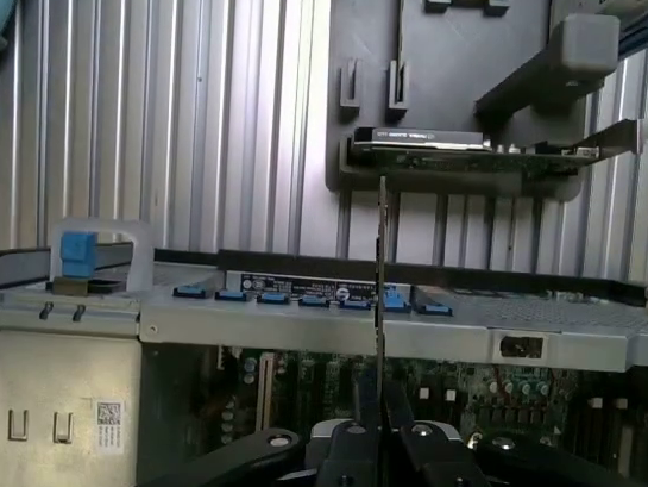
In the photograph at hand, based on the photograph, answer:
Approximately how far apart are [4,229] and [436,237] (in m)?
0.343

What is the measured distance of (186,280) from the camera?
0.940 feet

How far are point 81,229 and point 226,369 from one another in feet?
0.431

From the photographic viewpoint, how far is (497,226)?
1.249 ft

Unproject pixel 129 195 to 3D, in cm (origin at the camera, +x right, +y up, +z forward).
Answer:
(-15.3, 3.7, 37.2)

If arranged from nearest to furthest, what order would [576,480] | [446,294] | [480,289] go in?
[576,480] → [446,294] → [480,289]

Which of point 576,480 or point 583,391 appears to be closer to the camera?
point 576,480

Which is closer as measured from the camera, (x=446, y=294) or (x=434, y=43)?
(x=446, y=294)

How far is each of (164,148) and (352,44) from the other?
167 mm

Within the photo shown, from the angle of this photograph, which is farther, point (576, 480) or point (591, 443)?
point (591, 443)

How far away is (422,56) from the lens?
36.6 centimetres

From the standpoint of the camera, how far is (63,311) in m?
0.209

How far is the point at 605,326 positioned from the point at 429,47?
24.4 cm

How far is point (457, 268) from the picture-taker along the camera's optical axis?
363 millimetres

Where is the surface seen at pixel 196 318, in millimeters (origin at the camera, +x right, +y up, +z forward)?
(-57, -34, 210)

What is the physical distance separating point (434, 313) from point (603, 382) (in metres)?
0.229

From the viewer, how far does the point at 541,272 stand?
0.382 m

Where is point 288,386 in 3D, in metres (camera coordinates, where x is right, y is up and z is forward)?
(-0.028, -0.111, 0.362)

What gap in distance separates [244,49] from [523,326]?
0.291 metres

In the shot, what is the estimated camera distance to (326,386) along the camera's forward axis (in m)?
0.363

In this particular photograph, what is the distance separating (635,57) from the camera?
37.9cm

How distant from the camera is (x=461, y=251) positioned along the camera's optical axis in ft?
1.249

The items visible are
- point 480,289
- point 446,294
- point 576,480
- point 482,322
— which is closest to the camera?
point 576,480
